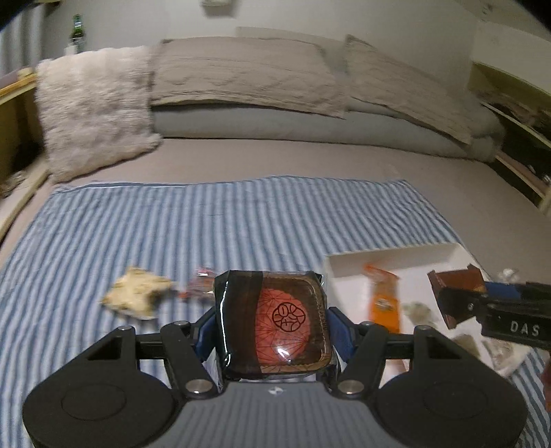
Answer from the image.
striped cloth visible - yes
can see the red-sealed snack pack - yes
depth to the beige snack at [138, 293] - 307 mm
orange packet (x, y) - [382, 296]
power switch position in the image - power switch not found
